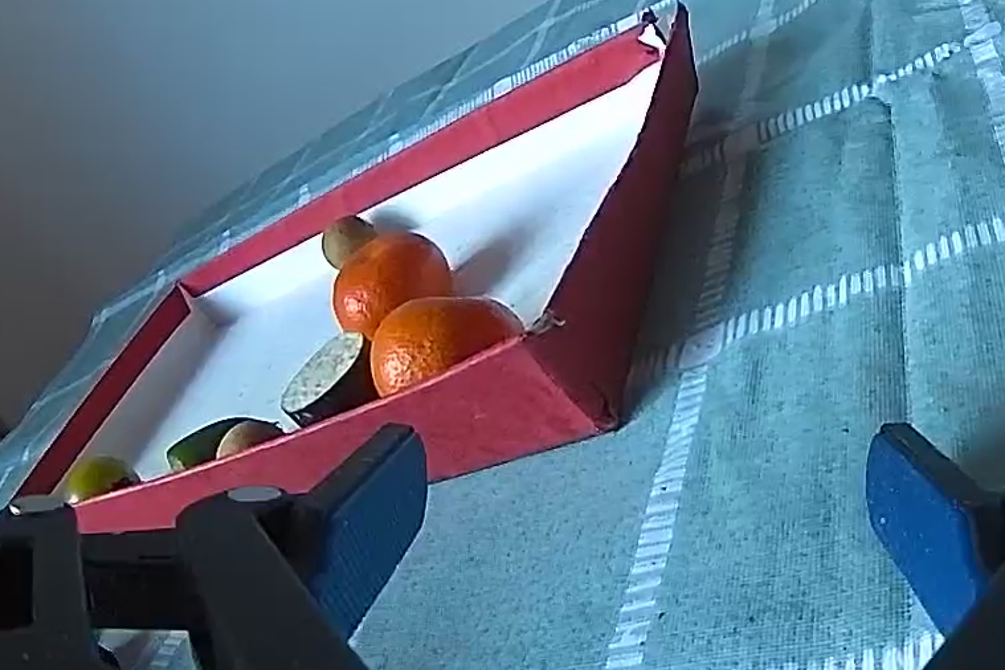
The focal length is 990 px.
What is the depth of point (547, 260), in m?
0.339
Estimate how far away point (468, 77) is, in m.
0.678
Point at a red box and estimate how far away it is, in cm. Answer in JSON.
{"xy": [543, 192], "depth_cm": 38.8}
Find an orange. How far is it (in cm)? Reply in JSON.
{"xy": [427, 336], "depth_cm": 25.0}
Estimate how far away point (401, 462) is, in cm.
12.2
